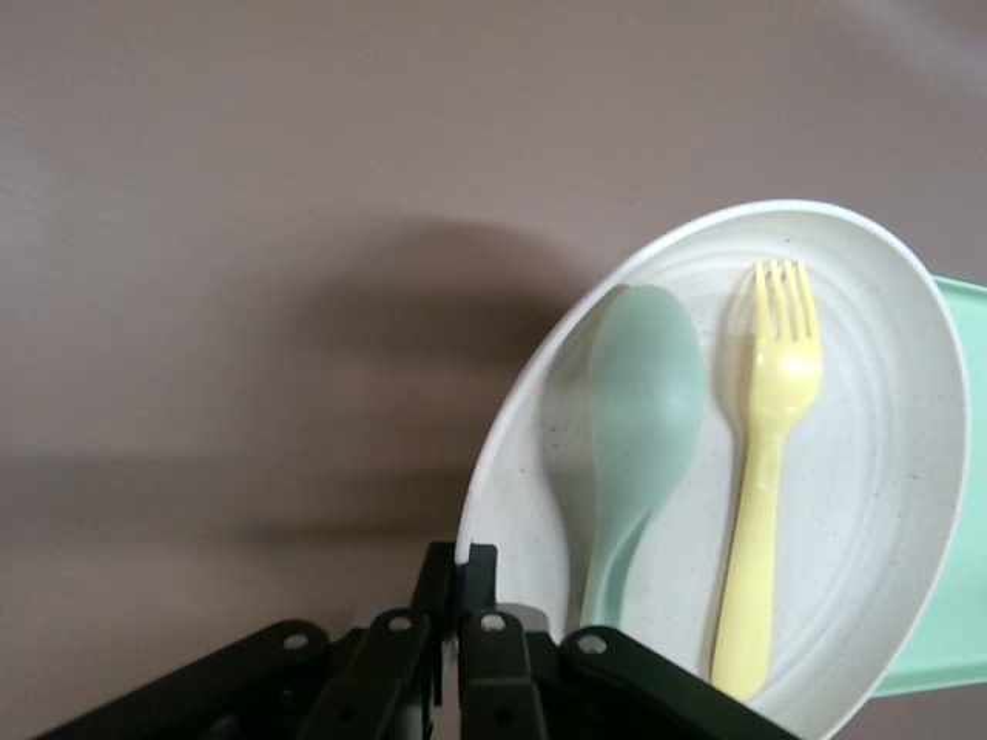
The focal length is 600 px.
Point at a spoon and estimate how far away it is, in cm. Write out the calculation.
Position in the image: (645, 358)
Opposite edges: (594, 455), (690, 457)
Size in the image = sqrt((690 - 594)^2 + (457 - 455)^2) = 96 px
Physical size ≈ 2.6 cm
Depth = focal length * physical size / size in the image = 600 * 2.6 / 96 = 16.2 cm
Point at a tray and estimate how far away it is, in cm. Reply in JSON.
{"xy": [944, 654], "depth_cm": 39.7}
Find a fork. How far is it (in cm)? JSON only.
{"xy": [787, 373], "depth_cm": 17.4}
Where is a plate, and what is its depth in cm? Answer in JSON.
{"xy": [875, 458], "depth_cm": 20.2}
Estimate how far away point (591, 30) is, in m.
0.258
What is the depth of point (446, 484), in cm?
26.5
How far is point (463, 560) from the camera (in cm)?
14.4
